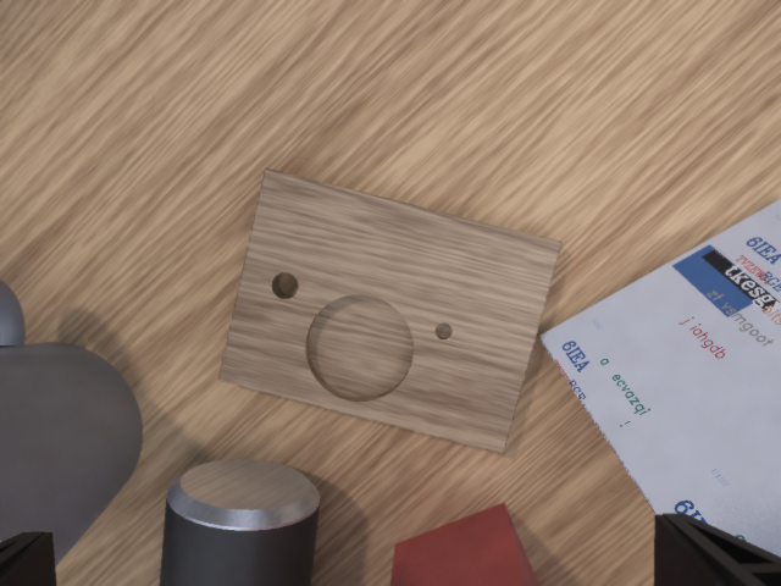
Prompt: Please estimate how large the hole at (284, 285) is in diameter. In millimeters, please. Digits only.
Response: 10

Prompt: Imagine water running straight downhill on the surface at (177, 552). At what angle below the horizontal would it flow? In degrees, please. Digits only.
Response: 36

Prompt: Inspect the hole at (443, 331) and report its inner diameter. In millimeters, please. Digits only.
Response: 6

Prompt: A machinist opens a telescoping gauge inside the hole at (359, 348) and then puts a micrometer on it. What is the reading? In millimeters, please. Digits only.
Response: 40

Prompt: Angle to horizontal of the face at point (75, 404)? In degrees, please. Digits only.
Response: 85

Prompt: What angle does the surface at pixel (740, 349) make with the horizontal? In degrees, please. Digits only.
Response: 58

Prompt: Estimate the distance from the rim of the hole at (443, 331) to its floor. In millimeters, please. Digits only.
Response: 5

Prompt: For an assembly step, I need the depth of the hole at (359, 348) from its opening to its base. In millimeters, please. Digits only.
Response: 7

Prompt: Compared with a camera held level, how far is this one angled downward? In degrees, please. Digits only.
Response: 83

